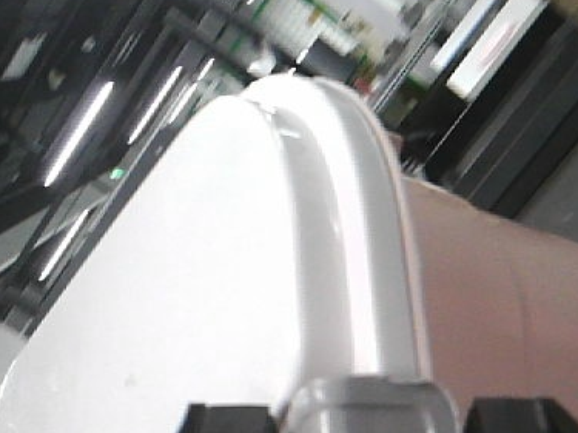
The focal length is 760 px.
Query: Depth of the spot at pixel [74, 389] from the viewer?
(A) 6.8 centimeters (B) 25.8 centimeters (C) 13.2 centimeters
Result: B
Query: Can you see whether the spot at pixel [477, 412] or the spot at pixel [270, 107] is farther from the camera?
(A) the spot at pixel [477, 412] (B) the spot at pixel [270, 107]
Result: B
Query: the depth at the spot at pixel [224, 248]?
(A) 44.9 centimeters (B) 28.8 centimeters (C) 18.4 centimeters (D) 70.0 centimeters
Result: C
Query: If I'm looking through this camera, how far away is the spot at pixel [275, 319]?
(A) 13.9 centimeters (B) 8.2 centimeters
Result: A
